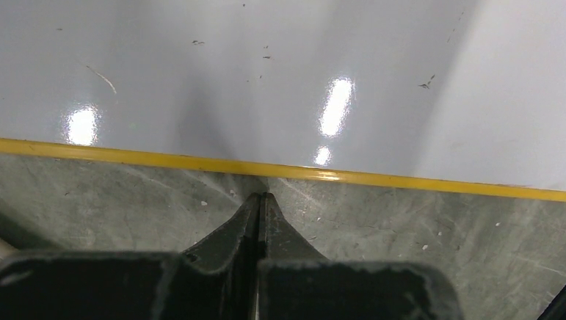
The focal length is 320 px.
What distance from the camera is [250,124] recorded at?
0.451ft

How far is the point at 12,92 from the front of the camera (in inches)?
4.63

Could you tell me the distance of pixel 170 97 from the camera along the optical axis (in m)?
0.128

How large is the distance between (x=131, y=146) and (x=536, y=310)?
27.7cm

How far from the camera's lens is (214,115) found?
134 mm

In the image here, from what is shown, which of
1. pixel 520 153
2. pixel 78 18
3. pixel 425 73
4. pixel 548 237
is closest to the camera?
pixel 78 18

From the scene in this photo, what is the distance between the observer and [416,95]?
0.145m

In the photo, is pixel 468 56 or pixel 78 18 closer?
pixel 78 18

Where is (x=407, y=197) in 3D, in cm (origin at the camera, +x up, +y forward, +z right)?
(-1.9, 16.6, 6.5)

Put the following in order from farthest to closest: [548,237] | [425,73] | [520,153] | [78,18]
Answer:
1. [548,237]
2. [520,153]
3. [425,73]
4. [78,18]

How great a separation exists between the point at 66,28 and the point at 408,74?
0.453 feet

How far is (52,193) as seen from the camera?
0.135 metres

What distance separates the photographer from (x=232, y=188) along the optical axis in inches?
5.82

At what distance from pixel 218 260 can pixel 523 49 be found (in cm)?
16.1

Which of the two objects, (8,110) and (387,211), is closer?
(8,110)

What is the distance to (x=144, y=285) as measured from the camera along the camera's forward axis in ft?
0.103

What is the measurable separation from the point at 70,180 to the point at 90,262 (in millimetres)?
124

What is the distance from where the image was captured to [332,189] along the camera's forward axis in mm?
157

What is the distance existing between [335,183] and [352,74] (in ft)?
0.170

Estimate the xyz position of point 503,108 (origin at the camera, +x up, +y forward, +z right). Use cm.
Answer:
(2.5, 15.5, 10.7)

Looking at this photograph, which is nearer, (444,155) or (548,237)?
(444,155)

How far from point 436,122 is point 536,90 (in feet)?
0.168

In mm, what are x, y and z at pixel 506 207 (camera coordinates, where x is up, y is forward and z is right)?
(-27, 180, 126)
